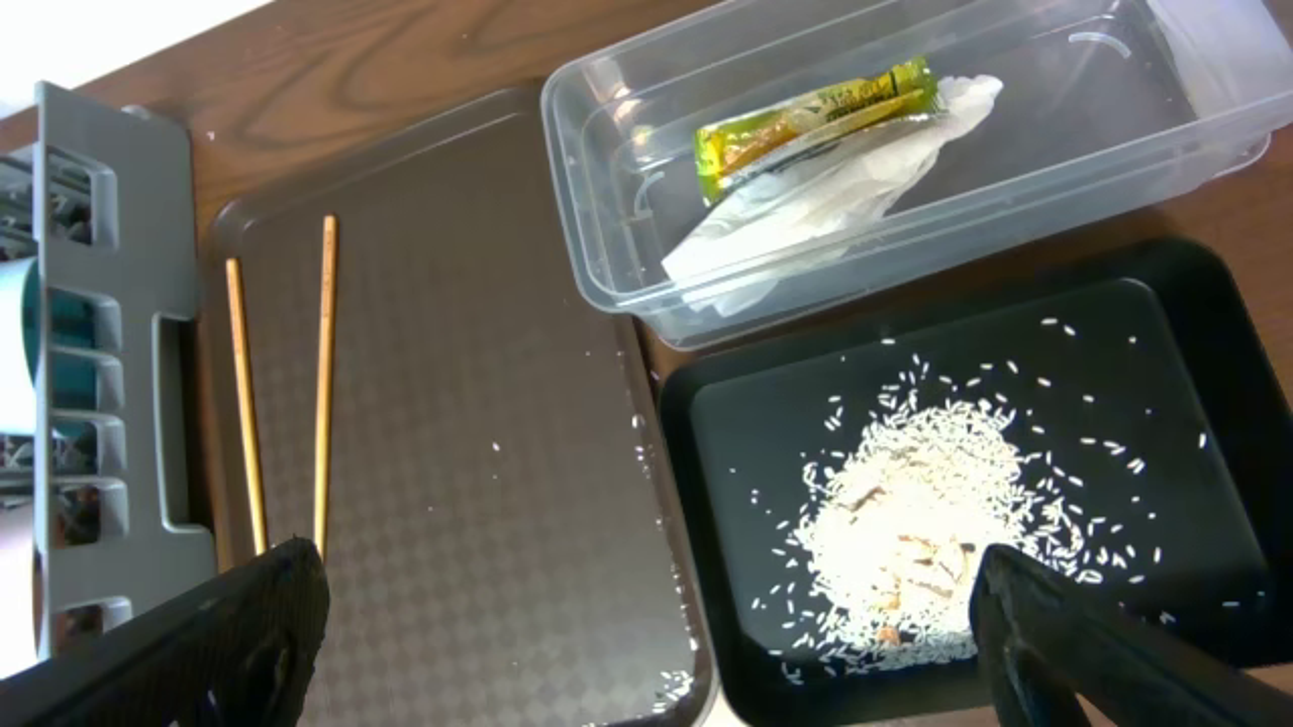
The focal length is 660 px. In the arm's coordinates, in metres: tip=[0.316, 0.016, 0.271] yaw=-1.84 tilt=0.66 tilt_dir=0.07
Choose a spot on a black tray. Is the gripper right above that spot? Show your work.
Black tray: at (1182, 384)
Going straight down, the gripper lands at: (768, 515)
Error right in the image ≈ 0.204 m
Error up in the image ≈ 0.066 m
Image right, in the arm's axes = (cos(yaw), sin(yaw)) = (cos(-1.84), sin(-1.84)) = (-0.266, -0.964)
Image up, in the arm's axes = (-sin(yaw), cos(yaw)) = (0.964, -0.266)
Move = error right × image right + error up × image up = 0.204 × (-0.266, -0.964) + 0.066 × (0.964, -0.266) = (0.009, -0.214) m
Goal = tip + move = (0.316, 0.016) + (0.009, -0.214) = (0.325, -0.198) m
Distance to move = √(0.009² + (-0.214)²) = 0.214 m
Lined up (within 0.02 m)? 0.214 ≥ 0.02, so no
